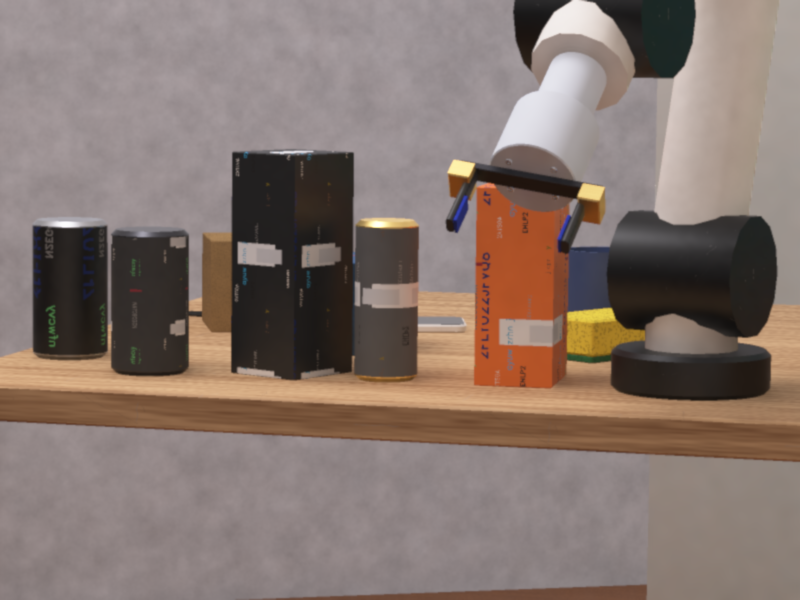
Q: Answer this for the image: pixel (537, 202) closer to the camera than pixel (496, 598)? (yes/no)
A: Yes.
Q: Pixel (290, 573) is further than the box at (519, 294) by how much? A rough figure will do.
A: About 292 cm.
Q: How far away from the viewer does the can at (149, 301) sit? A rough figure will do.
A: About 221 cm.
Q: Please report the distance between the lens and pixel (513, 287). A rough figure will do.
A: About 217 cm.
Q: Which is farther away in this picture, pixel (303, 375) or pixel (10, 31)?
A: Pixel (10, 31).
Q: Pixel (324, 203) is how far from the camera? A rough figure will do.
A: About 222 cm.
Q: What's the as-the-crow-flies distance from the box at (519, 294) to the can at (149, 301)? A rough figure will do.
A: About 31 cm.
